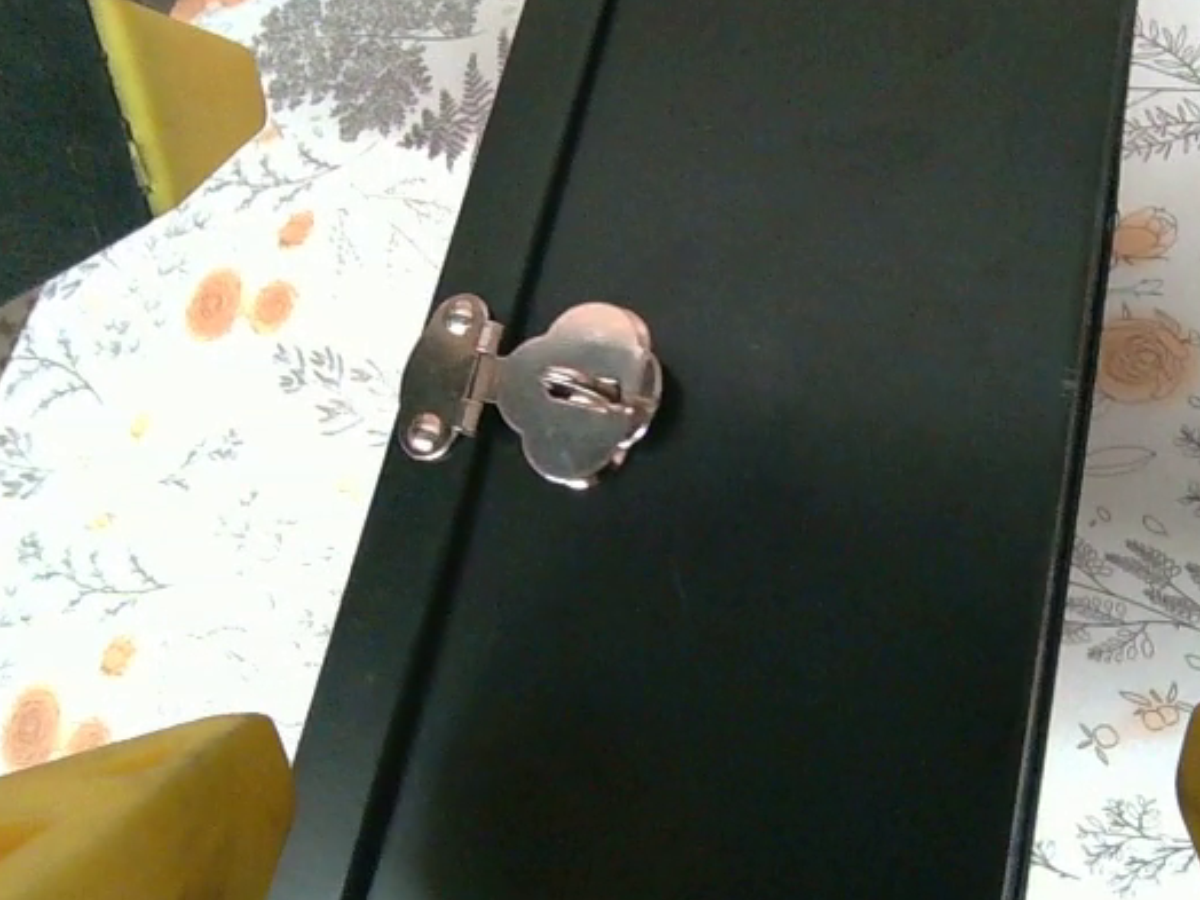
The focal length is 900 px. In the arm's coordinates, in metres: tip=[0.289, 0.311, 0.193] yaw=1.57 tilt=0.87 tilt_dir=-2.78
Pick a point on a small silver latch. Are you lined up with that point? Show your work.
Small silver latch: pixel (546, 392)
Where the gripper would land, going straight down: (740, 749)
Error right in the picture ~ -0.021 m
Error up in the picture ~ 0.041 m
Picture right, in the arm's axes = (cos(yaw), sin(yaw)) = (cos(1.57), sin(1.57)) = (0.001, 1.000)
Picture up, in the arm's axes = (-sin(yaw), cos(yaw)) = (-1.000, 0.001)
Move = error right * picture right + error up * picture up = -0.021 * (0.001, 1.000) + 0.041 * (-1.000, 0.001) = (-0.041, -0.021) m
Goal = tip + move = (0.289, 0.311) + (-0.041, -0.021) = (0.248, 0.290) m
Length of the move = sqrt((-0.041)**2 + (-0.021)**2) = 0.046 m
Lined up (within 0.02 m)? 0.046 >= 0.02, so no
